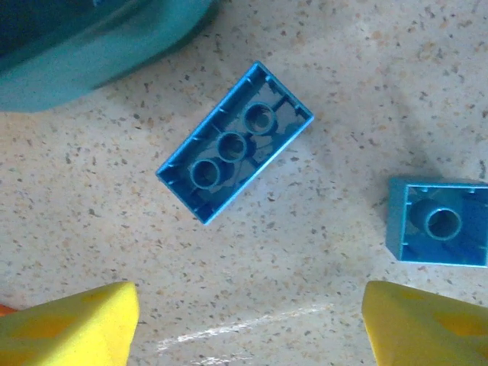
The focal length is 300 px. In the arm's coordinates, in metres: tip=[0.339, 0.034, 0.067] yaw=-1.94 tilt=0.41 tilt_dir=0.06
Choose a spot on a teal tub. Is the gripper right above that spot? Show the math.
Teal tub: pixel (100, 39)
Going straight down, the gripper lands at: (269, 245)
Gap right in the image: about -0.042 m
Gap up in the image: about 0.079 m
Image right, in the arm's axes = (cos(yaw), sin(yaw)) = (cos(-1.94), sin(-1.94)) = (-0.361, -0.933)
Image up, in the arm's axes = (-sin(yaw), cos(yaw)) = (0.933, -0.361)
Move = gap right * image right + gap up * image up = -0.042 * (-0.361, -0.933) + 0.079 * (0.933, -0.361) = (0.089, 0.011) m
Target = tip + move = (0.339, 0.034) + (0.089, 0.011) = (0.428, 0.045) m
Length of the move = sqrt(0.089^2 + 0.011^2) = 0.090 m
Lined up (within 0.02 m)? 0.090 >= 0.02, so no
